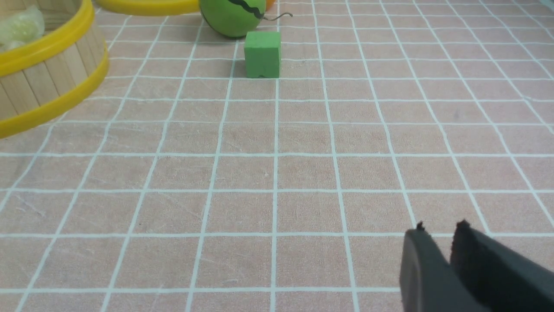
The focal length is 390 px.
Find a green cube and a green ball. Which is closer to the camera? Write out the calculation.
Green cube: at (262, 42), depth ≈ 38.8 cm
Green ball: at (233, 16), depth ≈ 43.0 cm
Compare the depths: 38.8 < 43.0
Answer: green cube
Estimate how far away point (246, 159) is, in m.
0.315
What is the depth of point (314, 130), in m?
0.343
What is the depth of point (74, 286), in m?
0.234
